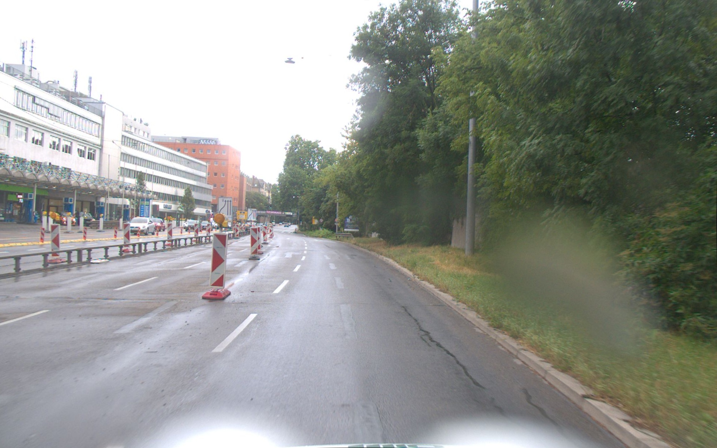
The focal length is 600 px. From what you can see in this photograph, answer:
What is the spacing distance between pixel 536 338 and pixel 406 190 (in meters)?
27.8

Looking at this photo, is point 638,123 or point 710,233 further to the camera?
point 638,123

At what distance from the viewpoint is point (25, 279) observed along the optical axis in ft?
50.7

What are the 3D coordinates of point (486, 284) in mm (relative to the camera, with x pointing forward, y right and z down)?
(13556, 2748, 1376)

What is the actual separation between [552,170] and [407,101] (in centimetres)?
2121

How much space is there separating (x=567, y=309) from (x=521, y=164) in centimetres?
263

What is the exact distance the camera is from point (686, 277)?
799cm

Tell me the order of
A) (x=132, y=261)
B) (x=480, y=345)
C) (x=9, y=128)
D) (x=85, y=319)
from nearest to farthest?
1. (x=480, y=345)
2. (x=85, y=319)
3. (x=132, y=261)
4. (x=9, y=128)

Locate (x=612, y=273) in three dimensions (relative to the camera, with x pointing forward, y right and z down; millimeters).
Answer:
(10231, 4214, 865)

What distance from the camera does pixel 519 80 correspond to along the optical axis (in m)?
11.5

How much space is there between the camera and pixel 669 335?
303 inches

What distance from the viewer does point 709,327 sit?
7.73m

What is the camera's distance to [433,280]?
15456 millimetres

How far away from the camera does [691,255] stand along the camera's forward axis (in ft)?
27.4

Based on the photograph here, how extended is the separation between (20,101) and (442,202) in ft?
220

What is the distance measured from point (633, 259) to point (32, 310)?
970cm

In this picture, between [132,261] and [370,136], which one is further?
[370,136]

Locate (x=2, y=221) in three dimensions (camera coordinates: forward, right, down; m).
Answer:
(71.32, -42.79, 0.18)

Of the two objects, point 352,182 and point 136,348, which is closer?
point 136,348

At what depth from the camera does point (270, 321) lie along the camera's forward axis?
9579mm

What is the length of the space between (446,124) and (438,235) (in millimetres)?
5720

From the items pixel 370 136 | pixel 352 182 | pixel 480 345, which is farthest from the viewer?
pixel 352 182

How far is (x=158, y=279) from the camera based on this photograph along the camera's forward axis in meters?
16.1
